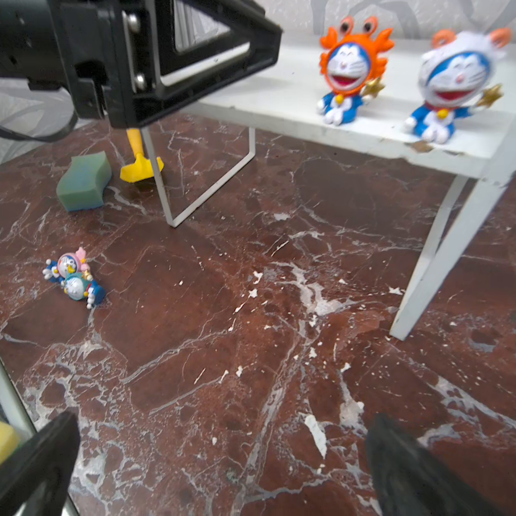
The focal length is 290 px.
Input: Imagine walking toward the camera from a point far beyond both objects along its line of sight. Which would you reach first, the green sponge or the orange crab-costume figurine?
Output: The green sponge.
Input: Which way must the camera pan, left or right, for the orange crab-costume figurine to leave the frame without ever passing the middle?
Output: Left.
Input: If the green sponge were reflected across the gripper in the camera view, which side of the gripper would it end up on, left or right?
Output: Right.
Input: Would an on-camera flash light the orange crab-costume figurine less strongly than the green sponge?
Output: No.
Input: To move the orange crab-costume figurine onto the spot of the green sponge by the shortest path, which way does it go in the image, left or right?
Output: Left.
